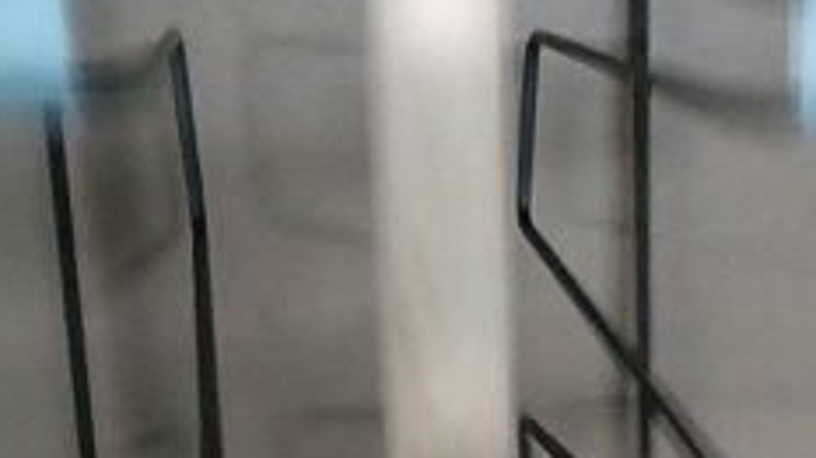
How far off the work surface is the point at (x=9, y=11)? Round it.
Measured up from the work surface, the point at (x=9, y=11) is at 0.16 meters.
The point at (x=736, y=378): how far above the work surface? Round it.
Measured up from the work surface, the point at (x=736, y=378) is at 0.00 meters.
